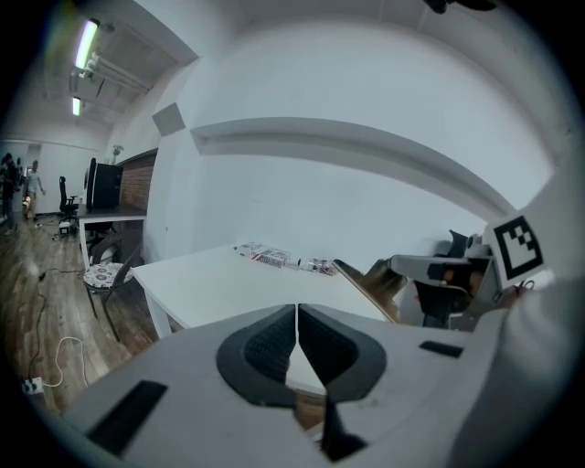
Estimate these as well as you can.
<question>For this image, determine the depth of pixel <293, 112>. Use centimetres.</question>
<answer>54.7</answer>
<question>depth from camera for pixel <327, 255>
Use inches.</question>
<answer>29.0</answer>
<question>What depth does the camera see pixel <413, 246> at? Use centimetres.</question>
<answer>61.7</answer>
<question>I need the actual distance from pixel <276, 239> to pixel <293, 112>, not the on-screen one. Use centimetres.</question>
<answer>68.4</answer>
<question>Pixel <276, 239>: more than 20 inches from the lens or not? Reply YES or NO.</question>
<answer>YES</answer>
